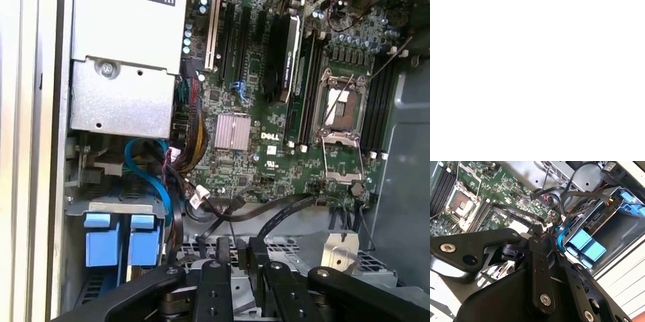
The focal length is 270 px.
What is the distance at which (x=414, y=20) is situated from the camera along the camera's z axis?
1.189ft

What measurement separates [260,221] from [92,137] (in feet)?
0.850

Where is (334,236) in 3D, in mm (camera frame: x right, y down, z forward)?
(138, 85, 307)

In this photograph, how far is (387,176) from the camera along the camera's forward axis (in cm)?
39.6

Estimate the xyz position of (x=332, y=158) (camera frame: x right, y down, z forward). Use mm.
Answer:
(169, -9, 382)

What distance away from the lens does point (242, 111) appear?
0.339 m

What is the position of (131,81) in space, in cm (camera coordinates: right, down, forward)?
(-5.4, -5.3, 17.0)

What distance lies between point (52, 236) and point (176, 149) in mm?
150

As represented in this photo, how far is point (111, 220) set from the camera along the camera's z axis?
194 millimetres

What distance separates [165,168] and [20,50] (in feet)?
0.729

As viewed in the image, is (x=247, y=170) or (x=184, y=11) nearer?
(x=184, y=11)

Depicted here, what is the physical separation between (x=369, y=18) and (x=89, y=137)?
0.388m

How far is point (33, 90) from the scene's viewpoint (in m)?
0.300

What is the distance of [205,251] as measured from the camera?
0.299 metres

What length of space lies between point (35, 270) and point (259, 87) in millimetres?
364

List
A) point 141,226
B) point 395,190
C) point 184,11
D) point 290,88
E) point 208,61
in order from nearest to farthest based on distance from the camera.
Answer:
point 184,11 < point 141,226 < point 290,88 < point 208,61 < point 395,190

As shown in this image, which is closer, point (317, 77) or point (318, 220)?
point (317, 77)

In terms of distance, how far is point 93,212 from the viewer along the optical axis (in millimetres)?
187

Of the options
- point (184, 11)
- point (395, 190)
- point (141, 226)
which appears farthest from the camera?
point (395, 190)

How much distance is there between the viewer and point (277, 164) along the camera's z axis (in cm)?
36.4

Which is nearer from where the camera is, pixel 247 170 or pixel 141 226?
pixel 141 226

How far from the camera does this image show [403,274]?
357mm

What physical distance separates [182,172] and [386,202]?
1.036ft
